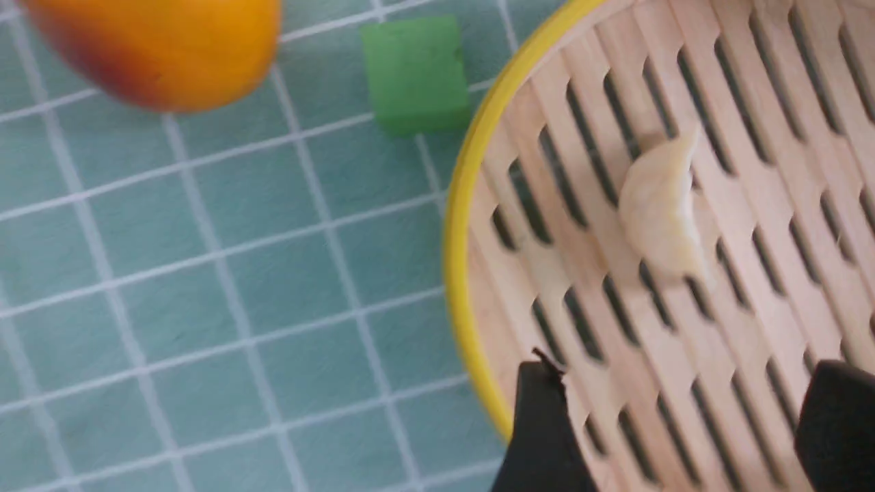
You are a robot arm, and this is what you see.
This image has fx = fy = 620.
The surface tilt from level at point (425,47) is 2 degrees.
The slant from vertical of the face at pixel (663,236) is 45 degrees.
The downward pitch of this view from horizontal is 88 degrees.
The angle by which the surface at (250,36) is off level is 79 degrees.
